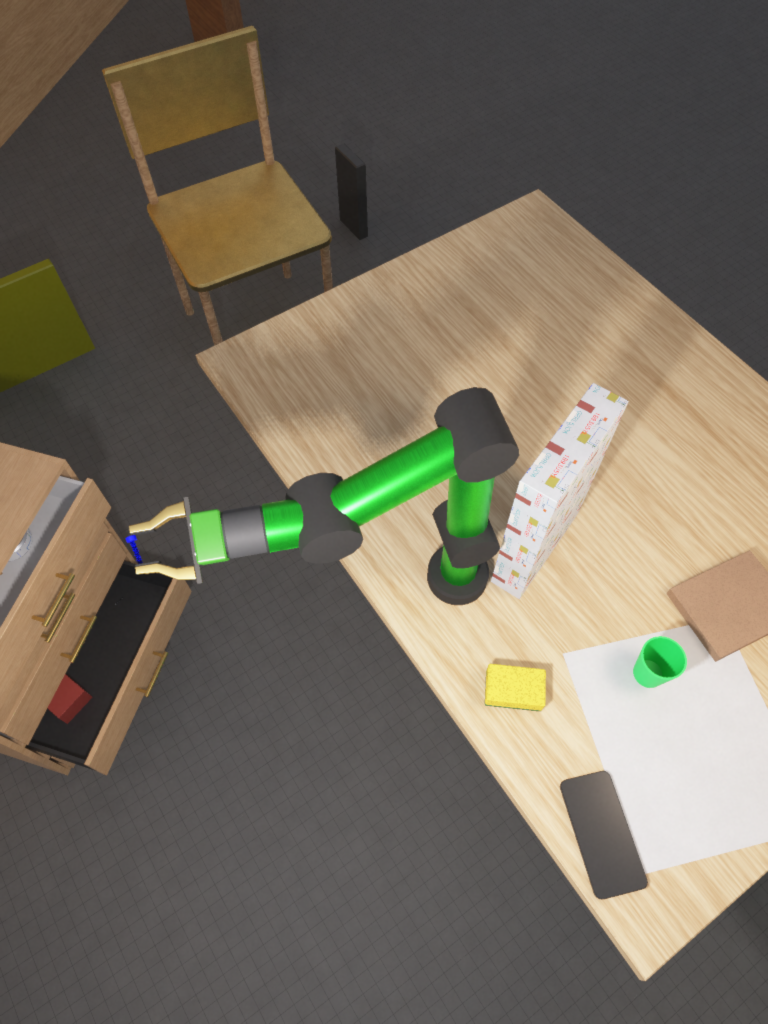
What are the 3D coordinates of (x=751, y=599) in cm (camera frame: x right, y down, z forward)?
(58.6, 14.0, 118.4)

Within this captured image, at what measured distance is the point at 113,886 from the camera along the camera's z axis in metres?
1.74

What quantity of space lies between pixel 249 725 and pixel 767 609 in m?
1.27

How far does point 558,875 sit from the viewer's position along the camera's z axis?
1741 mm

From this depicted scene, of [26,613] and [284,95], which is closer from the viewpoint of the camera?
[26,613]

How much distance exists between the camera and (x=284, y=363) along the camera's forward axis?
4.789 ft

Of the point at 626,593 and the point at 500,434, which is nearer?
the point at 500,434

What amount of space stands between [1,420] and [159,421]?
0.51 m

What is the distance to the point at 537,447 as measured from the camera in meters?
1.36

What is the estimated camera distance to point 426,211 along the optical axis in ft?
9.44

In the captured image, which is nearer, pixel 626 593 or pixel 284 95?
pixel 626 593

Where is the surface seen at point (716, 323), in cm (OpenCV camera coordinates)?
(115.7, -65.6, 258.3)

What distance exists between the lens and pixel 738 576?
1203 mm

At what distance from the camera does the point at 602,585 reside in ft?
4.01

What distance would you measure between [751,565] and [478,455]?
0.65 metres

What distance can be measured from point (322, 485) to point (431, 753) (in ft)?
3.96

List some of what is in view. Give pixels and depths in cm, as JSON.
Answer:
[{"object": "phone", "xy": [603, 835], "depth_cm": 102.8}]

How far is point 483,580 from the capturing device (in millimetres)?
1191
